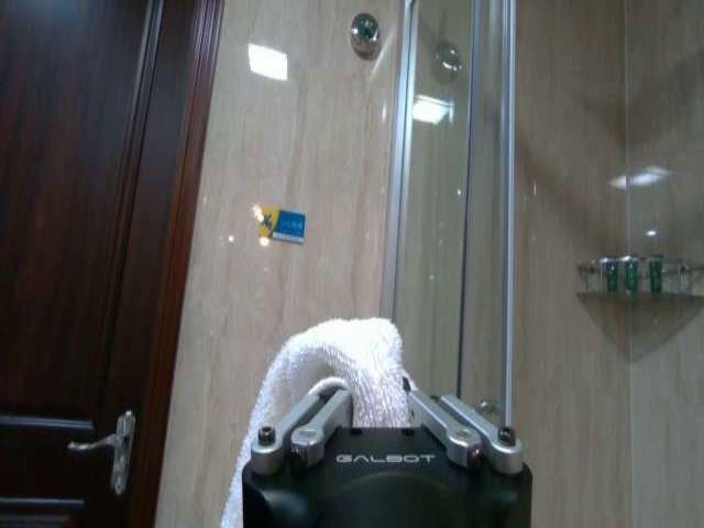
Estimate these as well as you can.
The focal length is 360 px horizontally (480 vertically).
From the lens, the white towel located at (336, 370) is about 7.1 in away.
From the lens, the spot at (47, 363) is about 34.3 in away.
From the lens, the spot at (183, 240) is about 34.2 in away.
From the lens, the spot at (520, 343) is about 42.1 in away.
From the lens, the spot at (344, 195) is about 38.9 in away.
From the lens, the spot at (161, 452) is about 31.7 in away.
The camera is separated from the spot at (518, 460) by 4.9 in.
